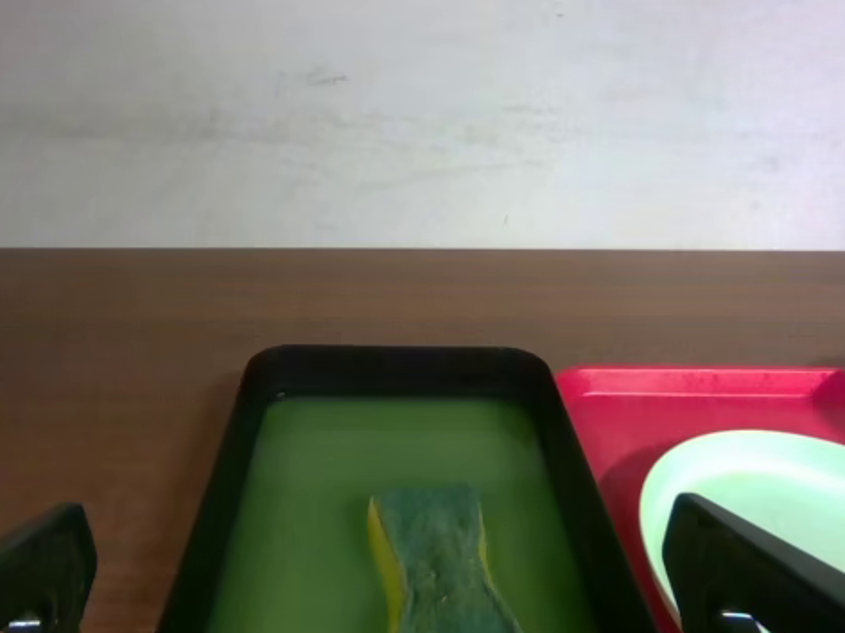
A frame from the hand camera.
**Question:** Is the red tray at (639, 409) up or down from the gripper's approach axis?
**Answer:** down

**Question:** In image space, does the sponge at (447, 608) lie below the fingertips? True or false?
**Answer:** True

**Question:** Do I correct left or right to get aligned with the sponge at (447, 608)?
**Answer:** right

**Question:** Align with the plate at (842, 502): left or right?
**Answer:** right

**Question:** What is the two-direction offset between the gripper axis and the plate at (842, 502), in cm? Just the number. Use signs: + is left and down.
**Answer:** -24.8, 15.3

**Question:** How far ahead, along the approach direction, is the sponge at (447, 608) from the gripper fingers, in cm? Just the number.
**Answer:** 8.9

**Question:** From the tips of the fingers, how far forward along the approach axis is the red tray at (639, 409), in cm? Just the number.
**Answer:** 25.1

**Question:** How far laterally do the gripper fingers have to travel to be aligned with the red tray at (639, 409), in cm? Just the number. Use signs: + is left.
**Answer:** -16.8

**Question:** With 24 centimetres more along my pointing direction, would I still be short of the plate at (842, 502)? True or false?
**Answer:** False

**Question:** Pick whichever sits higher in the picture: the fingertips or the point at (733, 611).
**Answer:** The fingertips

